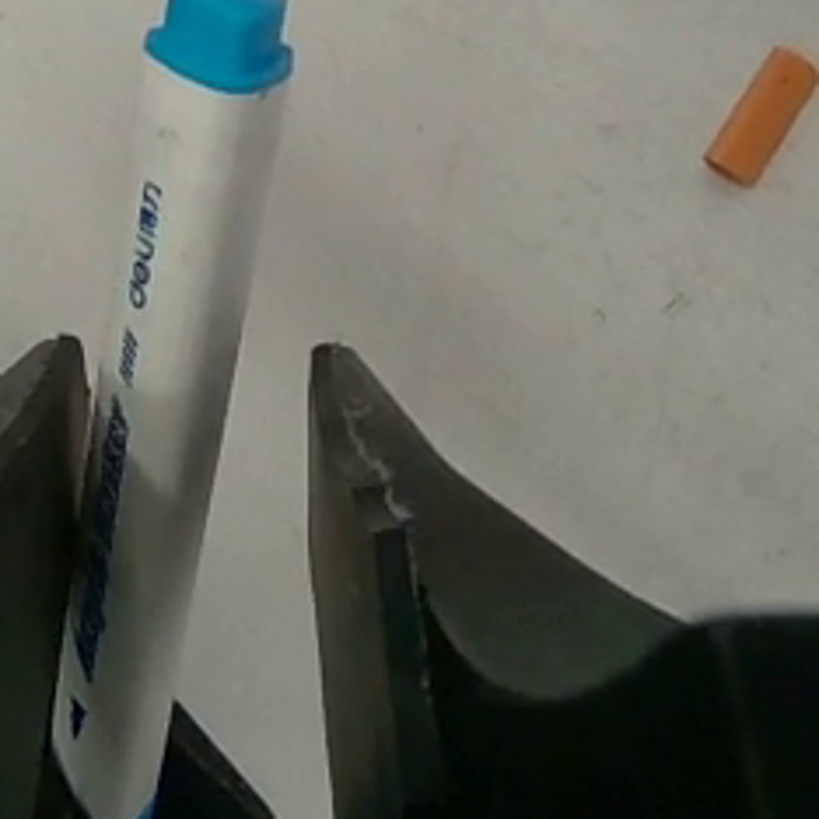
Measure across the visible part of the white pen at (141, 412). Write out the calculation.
Real size ≈ 1.2 cm
Endpoints: (96, 404), (220, 428)
Size in the image = √((220 − 96)² + (428 − 404)²) = 126 px
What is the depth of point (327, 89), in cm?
40.6
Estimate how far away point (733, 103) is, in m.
0.322
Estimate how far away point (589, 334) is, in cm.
32.8
